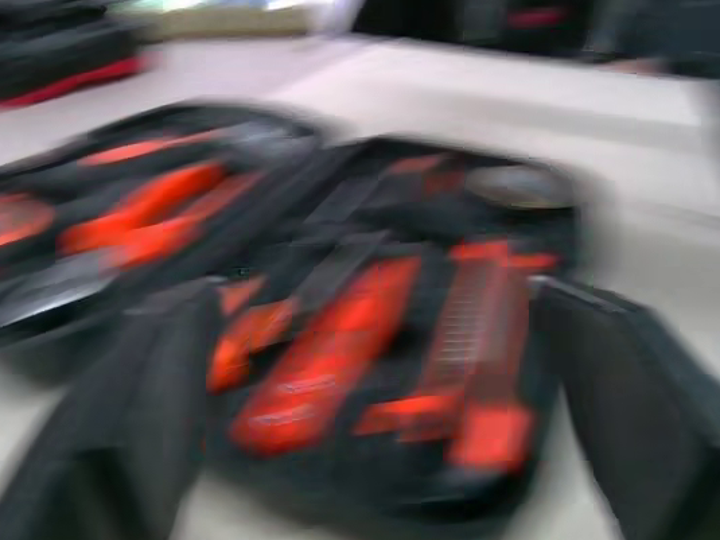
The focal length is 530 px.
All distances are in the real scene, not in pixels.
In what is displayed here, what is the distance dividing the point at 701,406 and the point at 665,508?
14mm

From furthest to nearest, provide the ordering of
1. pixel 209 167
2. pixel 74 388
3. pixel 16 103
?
pixel 16 103, pixel 209 167, pixel 74 388

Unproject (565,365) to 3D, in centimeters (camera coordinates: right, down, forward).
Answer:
(3.6, 1.7, 9.3)

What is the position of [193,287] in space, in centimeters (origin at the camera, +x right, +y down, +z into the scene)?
(-3.1, 0.3, 9.7)

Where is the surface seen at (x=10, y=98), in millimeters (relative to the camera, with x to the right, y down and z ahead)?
(-287, -141, 418)

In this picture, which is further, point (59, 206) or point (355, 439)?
point (59, 206)

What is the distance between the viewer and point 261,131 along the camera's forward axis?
1.113 feet

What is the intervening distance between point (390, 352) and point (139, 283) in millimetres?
97

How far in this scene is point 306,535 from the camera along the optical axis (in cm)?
14.1

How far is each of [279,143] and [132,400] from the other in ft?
0.905

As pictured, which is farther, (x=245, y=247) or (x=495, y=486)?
(x=245, y=247)

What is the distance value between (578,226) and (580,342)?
0.182 meters

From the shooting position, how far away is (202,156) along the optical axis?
0.952 ft

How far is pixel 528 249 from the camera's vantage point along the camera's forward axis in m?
0.241

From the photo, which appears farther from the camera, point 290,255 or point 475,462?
point 290,255

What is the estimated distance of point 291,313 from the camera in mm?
198

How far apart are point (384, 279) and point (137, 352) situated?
0.149 meters

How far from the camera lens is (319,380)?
167 millimetres

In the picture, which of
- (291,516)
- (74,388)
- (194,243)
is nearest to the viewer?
(74,388)

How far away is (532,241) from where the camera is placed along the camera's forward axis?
0.814ft

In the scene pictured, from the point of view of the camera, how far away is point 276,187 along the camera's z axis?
0.262 metres

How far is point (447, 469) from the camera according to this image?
148mm
